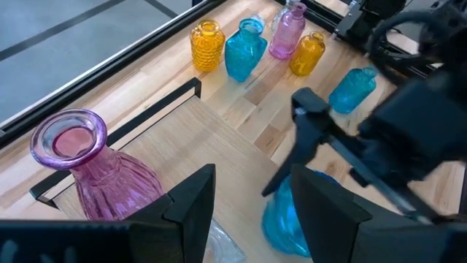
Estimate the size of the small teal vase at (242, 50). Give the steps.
Real size ≈ 12.4 cm
Endpoints: (228, 73), (260, 24)
Size in the image = √((260 - 228)² + (73 - 24)²) = 59 px
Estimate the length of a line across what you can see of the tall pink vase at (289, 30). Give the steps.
Real size ≈ 5.6 cm
Endpoints: (278, 25), (300, 35)
Size in the image = √((300 - 278)² + (35 - 25)²) = 24 px
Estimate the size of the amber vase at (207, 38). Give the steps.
Real size ≈ 10.4 cm
Endpoints: (207, 20), (207, 71)
Size in the image = 71 - 20 = 51 px
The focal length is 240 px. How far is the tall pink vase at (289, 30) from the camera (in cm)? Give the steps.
Depth = focal length · real size / size in the image = 240 · 5.6 / 24 = 56.0 cm
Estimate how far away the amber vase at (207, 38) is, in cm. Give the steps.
Depth = focal length · real size / size in the image = 240 · 10.4 / 51 = 48.9 cm
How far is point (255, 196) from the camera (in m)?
0.27
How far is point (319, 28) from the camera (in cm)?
69.3
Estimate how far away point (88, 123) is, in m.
0.12
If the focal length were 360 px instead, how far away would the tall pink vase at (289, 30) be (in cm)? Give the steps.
Depth = focal length · real size / size in the image = 360 · 5.6 / 24 = 84.0 cm
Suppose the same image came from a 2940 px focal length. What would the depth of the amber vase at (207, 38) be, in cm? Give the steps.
Depth = focal length · real size / size in the image = 2940 · 10.4 / 51 = 599.5 cm
